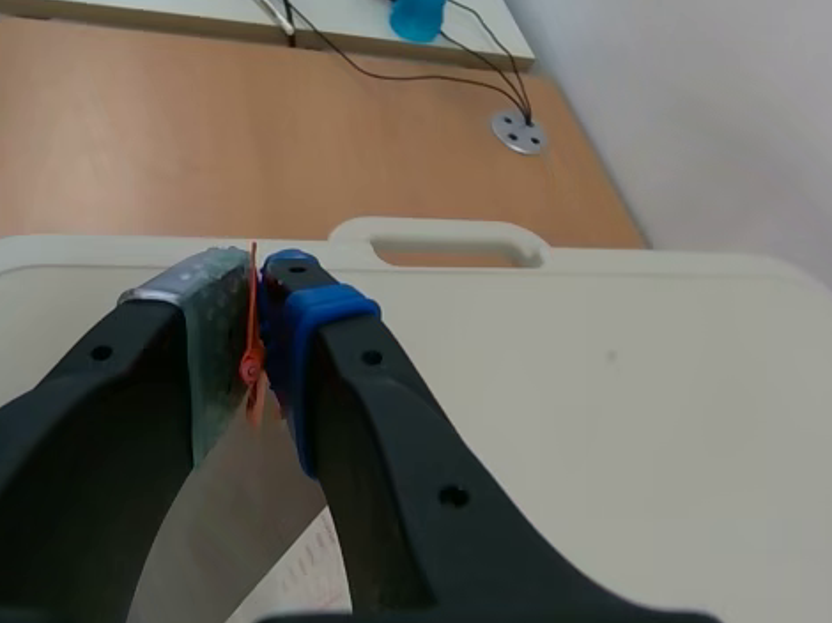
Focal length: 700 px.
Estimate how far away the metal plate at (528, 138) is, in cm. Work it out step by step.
Real size ~ 6.8 cm
Opposite edges: (502, 113), (540, 152)
Size in the image = sqrt((540 - 502)**2 + (152 - 113)**2) = 54 px
Distance = focal length * real size / size in the image = 700 * 6.8 / 54 = 88.1 cm
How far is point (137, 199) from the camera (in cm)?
61.8
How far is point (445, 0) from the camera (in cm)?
86.1
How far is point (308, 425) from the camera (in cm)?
10.4
